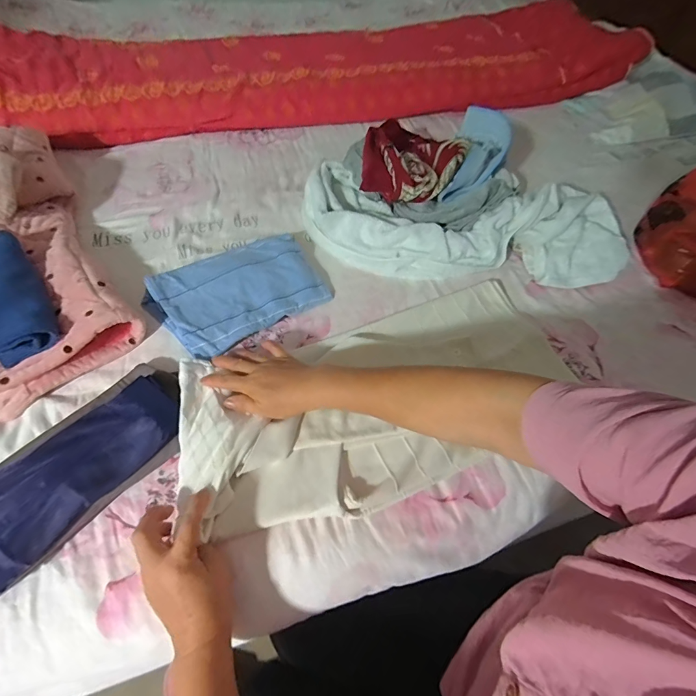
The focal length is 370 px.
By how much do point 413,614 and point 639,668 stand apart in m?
0.287

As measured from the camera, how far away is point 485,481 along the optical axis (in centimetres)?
45.8

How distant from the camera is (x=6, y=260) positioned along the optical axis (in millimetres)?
502

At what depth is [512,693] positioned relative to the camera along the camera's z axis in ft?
0.828

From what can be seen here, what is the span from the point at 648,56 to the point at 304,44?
0.901 meters

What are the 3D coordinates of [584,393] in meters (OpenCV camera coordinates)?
(0.185, 0.036, 0.288)

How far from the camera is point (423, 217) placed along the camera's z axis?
0.635 m

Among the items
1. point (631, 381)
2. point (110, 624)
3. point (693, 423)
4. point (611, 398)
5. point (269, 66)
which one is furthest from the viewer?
point (269, 66)

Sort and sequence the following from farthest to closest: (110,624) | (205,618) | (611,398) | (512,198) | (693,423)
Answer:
1. (512,198)
2. (110,624)
3. (205,618)
4. (611,398)
5. (693,423)

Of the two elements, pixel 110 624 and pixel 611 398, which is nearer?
pixel 611 398

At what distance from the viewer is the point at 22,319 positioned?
18.06 inches

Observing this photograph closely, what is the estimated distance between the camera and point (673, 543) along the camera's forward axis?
8.06 inches

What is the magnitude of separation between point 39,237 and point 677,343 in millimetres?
1035

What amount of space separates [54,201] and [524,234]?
83.2cm

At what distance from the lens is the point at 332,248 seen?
64.4cm

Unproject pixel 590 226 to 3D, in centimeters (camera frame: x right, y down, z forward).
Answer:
(43.1, -21.6, 65.2)

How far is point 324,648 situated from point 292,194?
73.0cm

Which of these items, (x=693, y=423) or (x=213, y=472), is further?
(x=213, y=472)

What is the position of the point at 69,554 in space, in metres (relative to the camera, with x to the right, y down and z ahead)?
(-0.296, 0.219, 0.390)

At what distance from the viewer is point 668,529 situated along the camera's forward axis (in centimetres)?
20.7

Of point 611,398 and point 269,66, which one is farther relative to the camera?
point 269,66

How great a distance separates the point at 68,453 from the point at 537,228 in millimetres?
755

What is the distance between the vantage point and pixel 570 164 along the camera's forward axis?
90.3 centimetres
